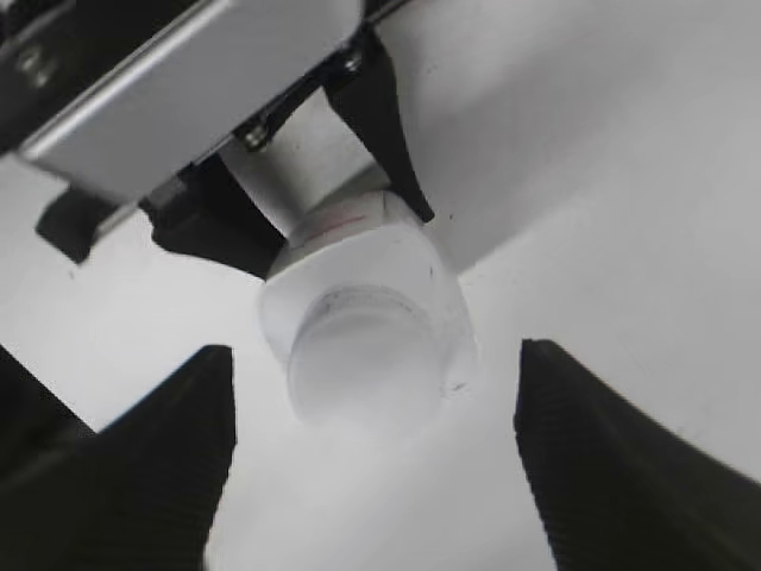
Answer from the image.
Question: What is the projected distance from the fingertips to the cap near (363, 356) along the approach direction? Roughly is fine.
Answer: 3cm

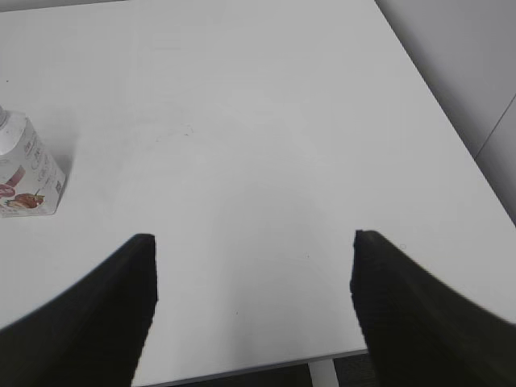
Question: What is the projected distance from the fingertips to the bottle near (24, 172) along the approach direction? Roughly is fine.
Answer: 27cm

